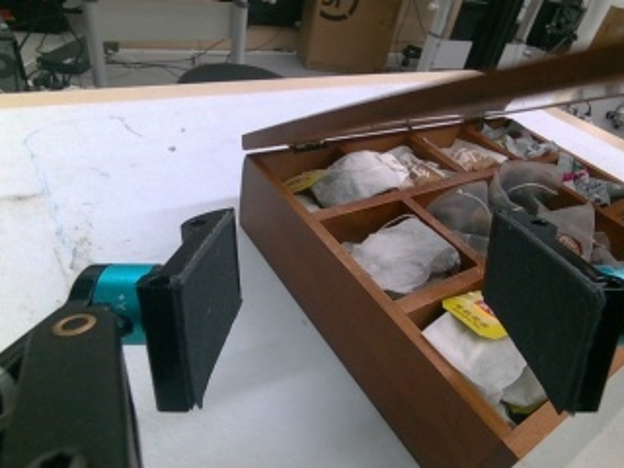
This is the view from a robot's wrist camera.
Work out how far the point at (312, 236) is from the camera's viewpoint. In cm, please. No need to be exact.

20 cm

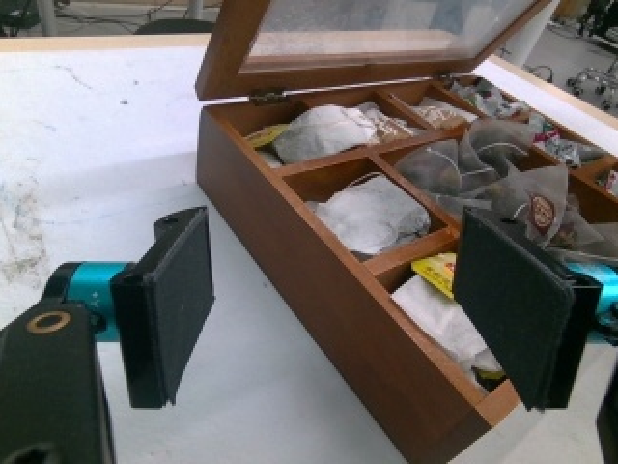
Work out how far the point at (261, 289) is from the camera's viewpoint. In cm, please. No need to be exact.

20 cm

